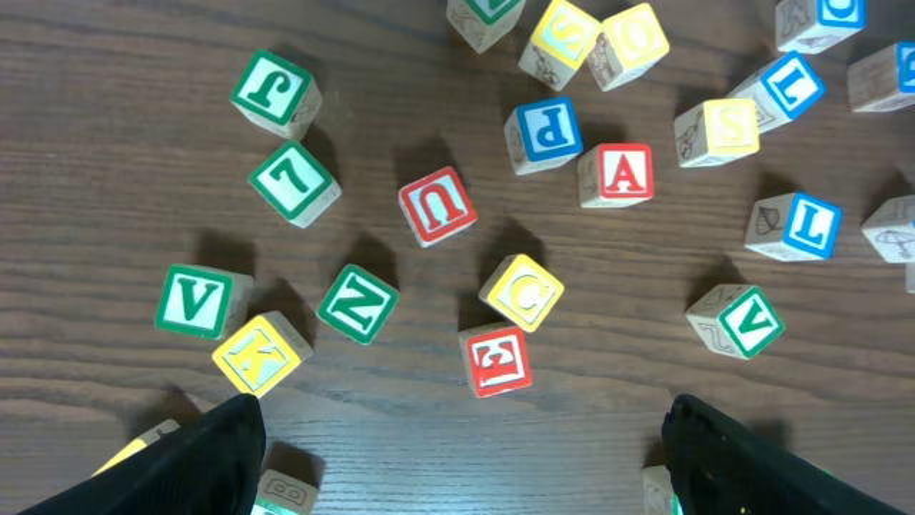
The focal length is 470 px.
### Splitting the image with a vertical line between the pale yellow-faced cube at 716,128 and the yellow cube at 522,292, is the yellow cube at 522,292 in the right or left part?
left

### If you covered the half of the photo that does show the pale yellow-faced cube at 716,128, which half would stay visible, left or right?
left

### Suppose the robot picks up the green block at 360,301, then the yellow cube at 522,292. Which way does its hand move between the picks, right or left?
right

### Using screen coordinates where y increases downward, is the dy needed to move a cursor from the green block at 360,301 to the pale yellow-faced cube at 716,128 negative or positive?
negative

